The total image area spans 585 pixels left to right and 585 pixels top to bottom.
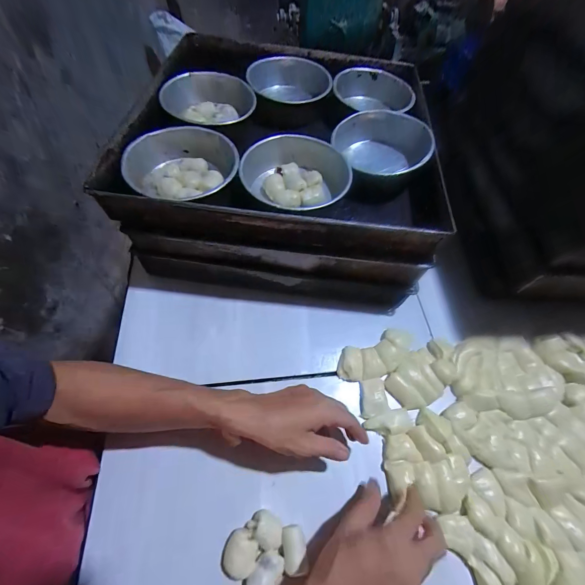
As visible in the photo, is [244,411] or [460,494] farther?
[460,494]

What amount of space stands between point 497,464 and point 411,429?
116 millimetres

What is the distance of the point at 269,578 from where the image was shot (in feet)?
0.974

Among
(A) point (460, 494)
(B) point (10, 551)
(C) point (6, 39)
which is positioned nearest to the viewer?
(B) point (10, 551)

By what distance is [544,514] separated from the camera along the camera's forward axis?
1.121ft

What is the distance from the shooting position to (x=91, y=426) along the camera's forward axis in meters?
0.298

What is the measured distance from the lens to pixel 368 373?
42.2cm

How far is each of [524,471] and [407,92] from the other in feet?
2.125

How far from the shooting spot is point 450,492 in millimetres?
346

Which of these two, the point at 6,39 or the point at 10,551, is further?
the point at 6,39

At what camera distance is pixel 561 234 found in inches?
17.26

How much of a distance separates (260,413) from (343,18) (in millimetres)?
2842

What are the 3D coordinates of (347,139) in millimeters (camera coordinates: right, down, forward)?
(98, -273, 505)

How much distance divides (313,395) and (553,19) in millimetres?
566

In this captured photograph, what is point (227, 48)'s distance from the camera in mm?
600

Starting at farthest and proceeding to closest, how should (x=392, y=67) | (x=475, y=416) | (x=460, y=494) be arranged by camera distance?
(x=392, y=67)
(x=475, y=416)
(x=460, y=494)

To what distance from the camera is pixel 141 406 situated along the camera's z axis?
300 millimetres

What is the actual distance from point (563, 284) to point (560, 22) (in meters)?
0.362

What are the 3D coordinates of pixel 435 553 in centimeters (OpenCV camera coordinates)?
(13.8, 25.3, 27.3)

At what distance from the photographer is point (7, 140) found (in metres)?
0.649

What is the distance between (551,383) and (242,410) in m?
0.457

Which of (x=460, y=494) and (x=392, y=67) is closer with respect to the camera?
(x=460, y=494)

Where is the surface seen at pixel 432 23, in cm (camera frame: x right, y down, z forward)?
(99.6, -191.3, 200.5)
